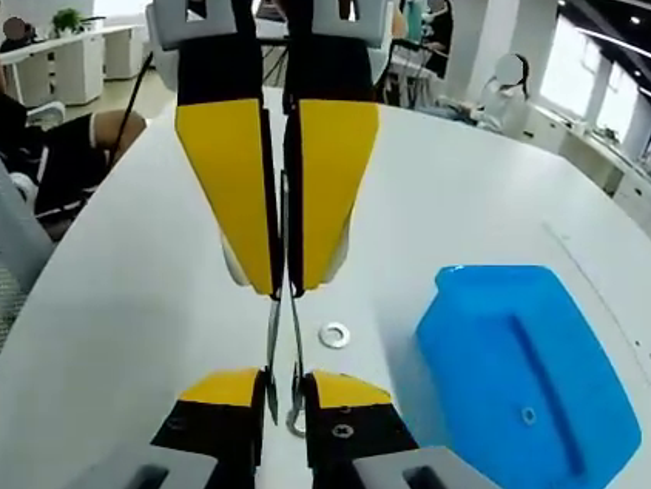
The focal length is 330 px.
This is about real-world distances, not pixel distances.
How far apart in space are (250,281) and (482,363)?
0.131 m

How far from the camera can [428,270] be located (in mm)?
271

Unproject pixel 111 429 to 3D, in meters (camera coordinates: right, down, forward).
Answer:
(-0.102, 0.095, 0.117)

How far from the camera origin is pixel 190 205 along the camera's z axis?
0.269 m

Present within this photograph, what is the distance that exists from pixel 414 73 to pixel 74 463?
2.461 meters

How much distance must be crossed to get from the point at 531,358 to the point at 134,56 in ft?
14.699

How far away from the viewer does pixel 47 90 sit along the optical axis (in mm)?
2122

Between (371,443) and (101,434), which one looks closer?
(371,443)

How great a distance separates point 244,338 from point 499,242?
0.965ft

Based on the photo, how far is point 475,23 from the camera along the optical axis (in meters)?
3.445

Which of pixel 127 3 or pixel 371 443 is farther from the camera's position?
pixel 127 3

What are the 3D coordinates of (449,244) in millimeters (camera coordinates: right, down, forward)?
(125, 1, 310)

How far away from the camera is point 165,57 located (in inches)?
2.74

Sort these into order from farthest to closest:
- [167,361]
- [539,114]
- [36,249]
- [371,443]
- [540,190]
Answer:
[539,114] > [540,190] > [36,249] > [167,361] > [371,443]

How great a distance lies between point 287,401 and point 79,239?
200 mm

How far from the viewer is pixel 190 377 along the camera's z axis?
0.155 metres

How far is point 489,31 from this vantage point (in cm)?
323.4

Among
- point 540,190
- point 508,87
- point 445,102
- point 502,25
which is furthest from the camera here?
point 502,25

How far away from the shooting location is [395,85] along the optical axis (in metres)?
2.105

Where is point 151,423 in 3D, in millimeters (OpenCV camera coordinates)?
(-83, 91, 128)

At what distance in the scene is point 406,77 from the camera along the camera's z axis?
2062mm

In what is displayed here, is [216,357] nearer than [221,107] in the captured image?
No

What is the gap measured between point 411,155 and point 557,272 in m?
0.280
